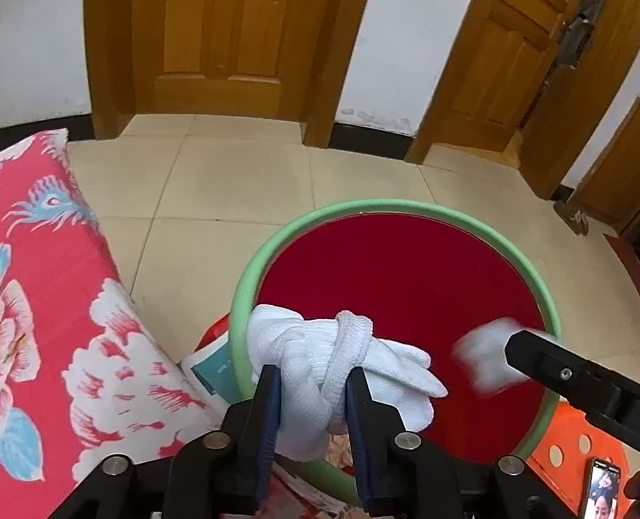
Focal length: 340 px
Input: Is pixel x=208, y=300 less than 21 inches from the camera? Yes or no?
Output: No.
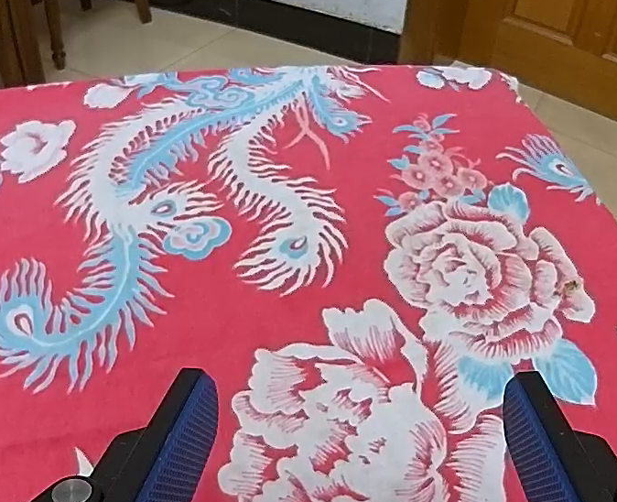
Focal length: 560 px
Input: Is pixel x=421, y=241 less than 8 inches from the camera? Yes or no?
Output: No.
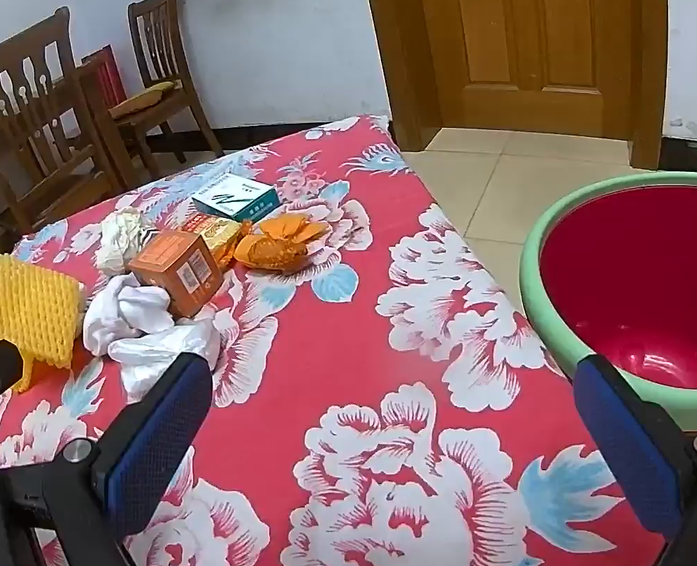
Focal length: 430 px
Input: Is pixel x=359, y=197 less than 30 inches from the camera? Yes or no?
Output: Yes.
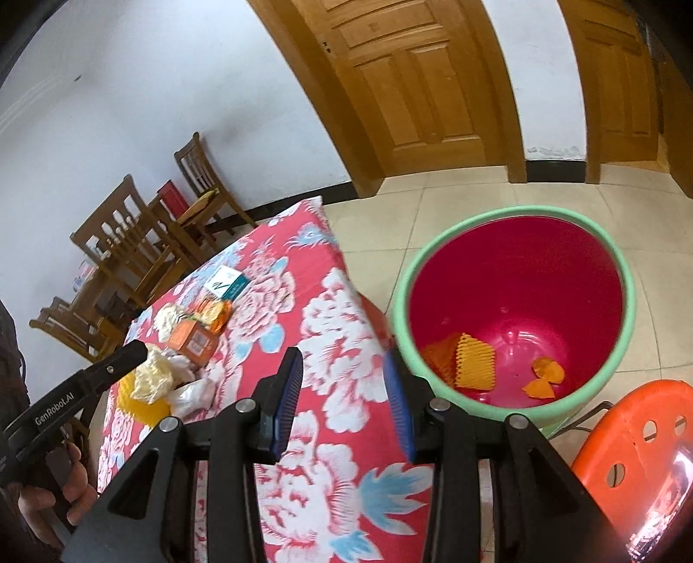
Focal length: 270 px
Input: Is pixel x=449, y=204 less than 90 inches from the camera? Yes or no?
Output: Yes.
